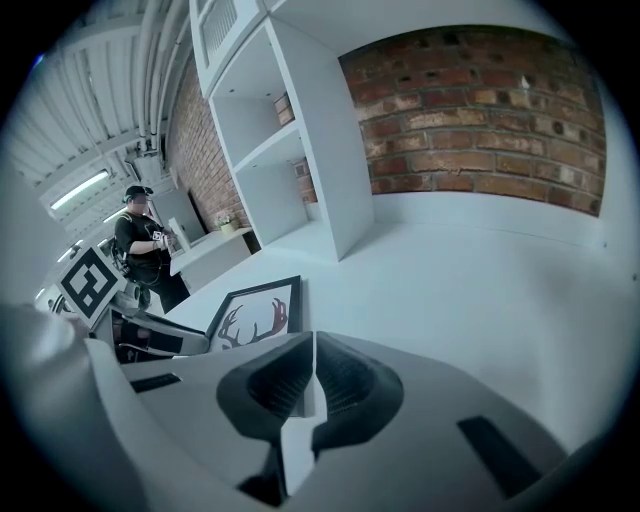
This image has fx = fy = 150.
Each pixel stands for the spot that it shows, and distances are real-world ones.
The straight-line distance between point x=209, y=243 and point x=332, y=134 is 1169 mm.
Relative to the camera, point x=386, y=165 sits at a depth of 394 mm.
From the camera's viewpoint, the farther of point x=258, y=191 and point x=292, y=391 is point x=258, y=191.
